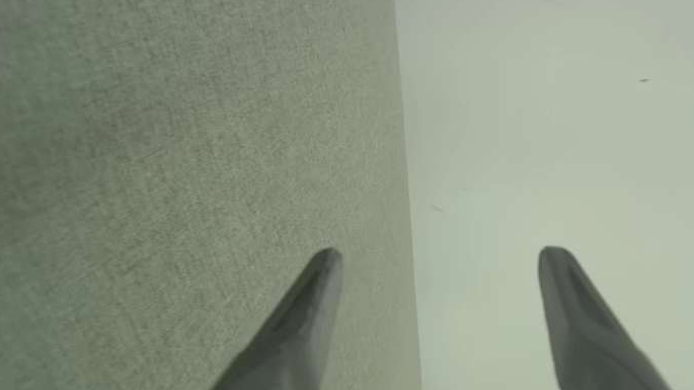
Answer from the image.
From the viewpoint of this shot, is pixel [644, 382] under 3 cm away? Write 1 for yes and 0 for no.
0
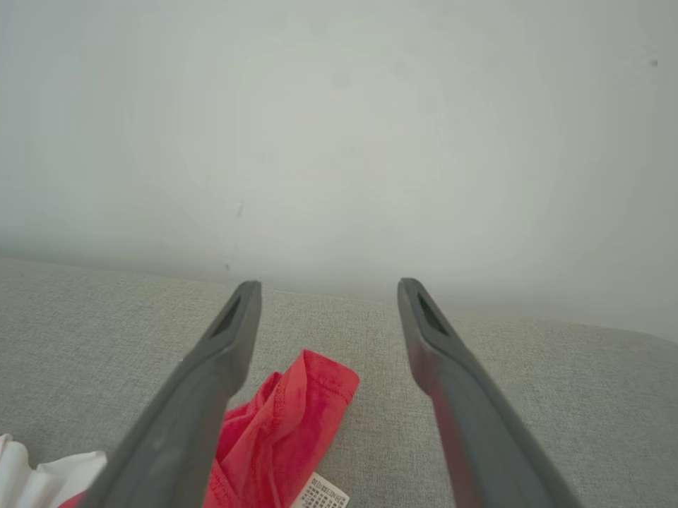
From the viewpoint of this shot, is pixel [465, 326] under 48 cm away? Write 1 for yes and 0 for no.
1
